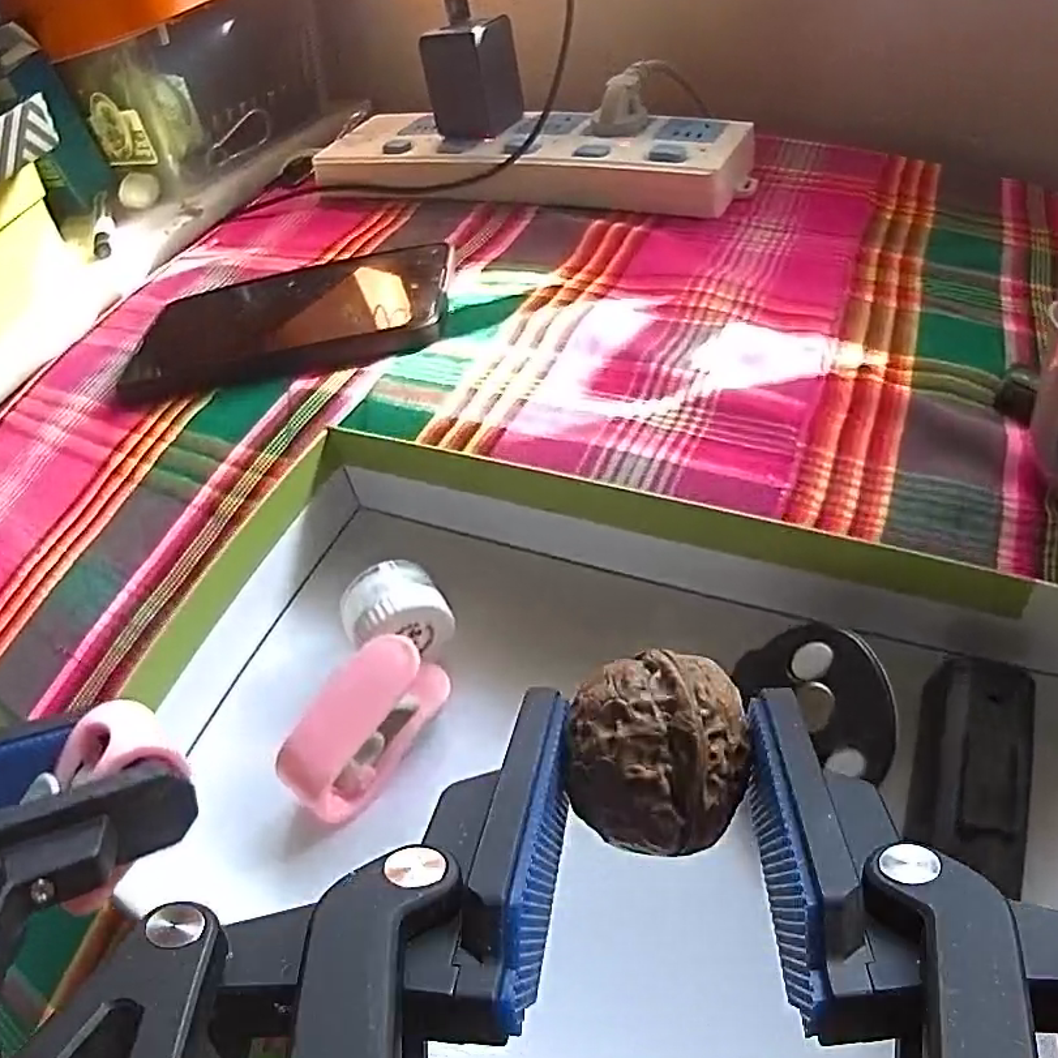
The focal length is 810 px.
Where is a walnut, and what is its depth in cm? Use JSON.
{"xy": [659, 745], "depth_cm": 10.3}
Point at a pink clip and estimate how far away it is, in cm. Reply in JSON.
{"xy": [363, 722], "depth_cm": 17.3}
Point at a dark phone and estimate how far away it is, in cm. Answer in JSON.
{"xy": [355, 309], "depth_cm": 31.6}
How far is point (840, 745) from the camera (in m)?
0.167
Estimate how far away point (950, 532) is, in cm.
22.9
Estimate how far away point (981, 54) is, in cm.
37.9
